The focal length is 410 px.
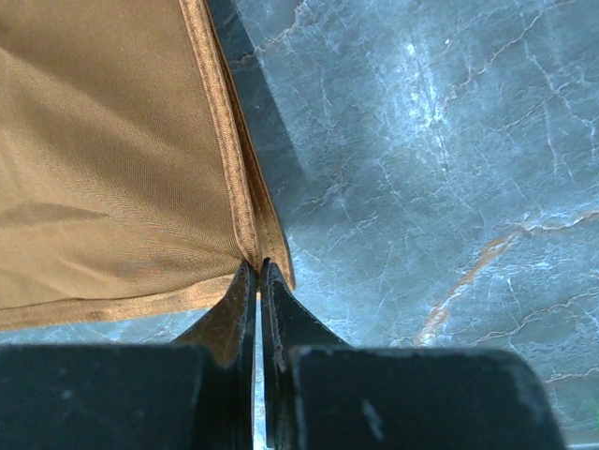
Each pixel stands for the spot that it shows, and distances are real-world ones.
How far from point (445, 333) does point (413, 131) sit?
92 millimetres

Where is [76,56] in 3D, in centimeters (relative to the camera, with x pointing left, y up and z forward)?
(8.4, 6.3, 14.5)

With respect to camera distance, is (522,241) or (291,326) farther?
(522,241)

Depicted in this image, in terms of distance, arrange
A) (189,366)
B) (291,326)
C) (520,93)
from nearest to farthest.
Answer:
(189,366) < (291,326) < (520,93)

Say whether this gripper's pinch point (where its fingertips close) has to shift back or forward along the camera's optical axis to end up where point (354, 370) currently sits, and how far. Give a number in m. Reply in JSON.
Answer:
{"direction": "back", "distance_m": 0.115}

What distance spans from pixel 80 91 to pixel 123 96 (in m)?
0.018

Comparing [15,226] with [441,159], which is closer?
[441,159]

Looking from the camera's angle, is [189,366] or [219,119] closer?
[189,366]

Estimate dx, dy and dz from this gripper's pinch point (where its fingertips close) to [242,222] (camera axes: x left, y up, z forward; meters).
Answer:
(0.008, 0.018, 0.009)

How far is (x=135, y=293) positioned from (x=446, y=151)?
151 mm

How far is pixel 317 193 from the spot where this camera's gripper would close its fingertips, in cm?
4.0

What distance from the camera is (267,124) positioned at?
15.3 cm

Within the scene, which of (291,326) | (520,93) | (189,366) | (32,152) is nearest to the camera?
(189,366)

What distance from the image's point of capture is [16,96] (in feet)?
0.503

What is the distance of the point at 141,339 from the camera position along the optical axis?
21.0 cm

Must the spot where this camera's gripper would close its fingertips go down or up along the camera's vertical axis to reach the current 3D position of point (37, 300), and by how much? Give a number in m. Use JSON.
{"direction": "down", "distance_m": 0.022}

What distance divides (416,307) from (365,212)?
5.0cm

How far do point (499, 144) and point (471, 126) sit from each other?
0.040 ft

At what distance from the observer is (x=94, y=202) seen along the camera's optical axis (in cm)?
16.6

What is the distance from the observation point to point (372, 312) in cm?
18.5

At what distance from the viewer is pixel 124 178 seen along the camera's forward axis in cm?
16.1

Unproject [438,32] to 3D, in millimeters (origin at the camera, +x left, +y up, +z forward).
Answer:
(-45, 62, 135)

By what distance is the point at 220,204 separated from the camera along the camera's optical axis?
159 millimetres

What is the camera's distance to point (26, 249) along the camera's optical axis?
0.185m

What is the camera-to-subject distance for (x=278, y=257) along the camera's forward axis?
17.3 centimetres

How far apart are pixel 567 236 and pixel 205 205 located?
0.455ft

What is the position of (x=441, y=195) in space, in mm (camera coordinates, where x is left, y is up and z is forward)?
(-53, 11, 158)
